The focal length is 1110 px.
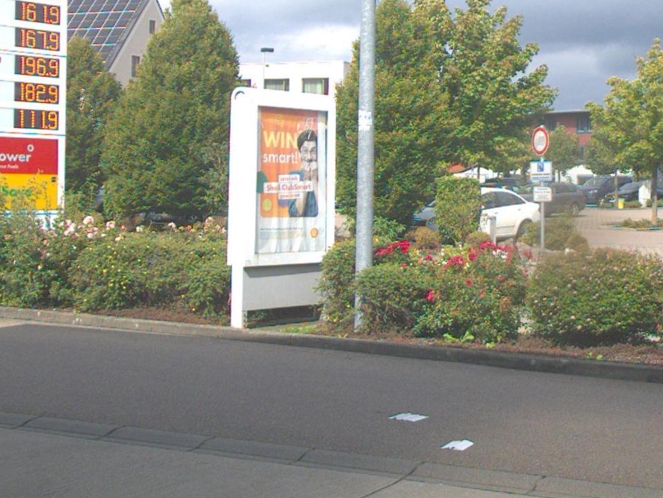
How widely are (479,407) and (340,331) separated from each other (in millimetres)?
4114

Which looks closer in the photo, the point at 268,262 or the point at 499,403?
the point at 499,403

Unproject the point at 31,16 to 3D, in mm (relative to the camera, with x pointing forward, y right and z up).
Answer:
(18012, -4729, 3514)

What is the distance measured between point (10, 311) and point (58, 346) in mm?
2917

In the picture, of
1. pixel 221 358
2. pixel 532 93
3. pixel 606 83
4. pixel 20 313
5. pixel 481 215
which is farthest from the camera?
pixel 606 83

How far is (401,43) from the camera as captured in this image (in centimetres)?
2659

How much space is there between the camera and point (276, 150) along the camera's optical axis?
13345 mm

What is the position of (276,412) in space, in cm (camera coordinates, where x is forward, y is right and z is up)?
(809, -38, -110)

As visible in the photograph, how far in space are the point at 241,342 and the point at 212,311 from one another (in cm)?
204

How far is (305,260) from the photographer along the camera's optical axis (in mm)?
13702

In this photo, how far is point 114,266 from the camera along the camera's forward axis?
44.9 ft

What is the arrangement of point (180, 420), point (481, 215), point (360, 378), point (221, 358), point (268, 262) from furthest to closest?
point (481, 215)
point (268, 262)
point (221, 358)
point (360, 378)
point (180, 420)

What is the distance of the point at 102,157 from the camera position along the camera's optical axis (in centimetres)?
3856

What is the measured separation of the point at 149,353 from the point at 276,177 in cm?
303

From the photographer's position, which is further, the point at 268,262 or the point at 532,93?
the point at 532,93

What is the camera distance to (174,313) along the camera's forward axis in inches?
543

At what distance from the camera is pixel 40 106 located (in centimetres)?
1817

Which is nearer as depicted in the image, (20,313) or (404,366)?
(404,366)

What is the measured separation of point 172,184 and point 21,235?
1801cm

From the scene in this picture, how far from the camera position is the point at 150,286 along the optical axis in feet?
45.2

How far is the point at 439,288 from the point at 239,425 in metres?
4.49

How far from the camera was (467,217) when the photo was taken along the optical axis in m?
24.8

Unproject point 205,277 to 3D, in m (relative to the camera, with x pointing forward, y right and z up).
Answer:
(13.87, -1.52, -0.32)
